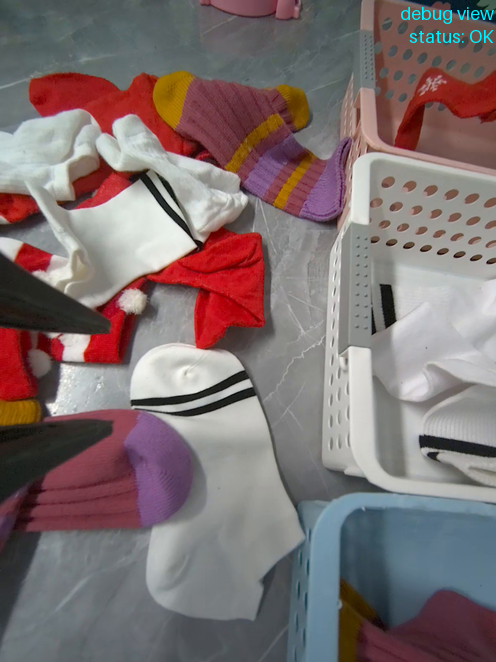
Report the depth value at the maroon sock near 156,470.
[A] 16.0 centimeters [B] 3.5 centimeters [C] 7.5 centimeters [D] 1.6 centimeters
[A] 16.0 centimeters
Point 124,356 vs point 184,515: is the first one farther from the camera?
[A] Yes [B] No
[A] Yes
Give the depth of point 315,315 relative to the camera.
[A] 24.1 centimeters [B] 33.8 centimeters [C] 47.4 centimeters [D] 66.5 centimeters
[A] 24.1 centimeters
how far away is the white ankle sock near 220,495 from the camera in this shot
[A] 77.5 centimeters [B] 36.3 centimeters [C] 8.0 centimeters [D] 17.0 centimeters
[D] 17.0 centimeters
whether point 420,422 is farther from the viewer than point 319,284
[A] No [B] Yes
[A] No
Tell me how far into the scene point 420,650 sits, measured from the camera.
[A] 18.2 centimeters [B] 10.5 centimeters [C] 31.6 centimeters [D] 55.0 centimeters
[B] 10.5 centimeters
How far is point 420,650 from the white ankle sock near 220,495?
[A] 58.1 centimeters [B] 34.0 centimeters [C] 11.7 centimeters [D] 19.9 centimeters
[C] 11.7 centimeters
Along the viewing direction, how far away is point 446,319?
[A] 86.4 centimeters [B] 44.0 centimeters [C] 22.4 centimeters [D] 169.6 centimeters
[C] 22.4 centimeters
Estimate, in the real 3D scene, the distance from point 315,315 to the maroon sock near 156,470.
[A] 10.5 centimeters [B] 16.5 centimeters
[B] 16.5 centimeters
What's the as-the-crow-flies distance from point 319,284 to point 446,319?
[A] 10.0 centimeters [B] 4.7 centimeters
[A] 10.0 centimeters
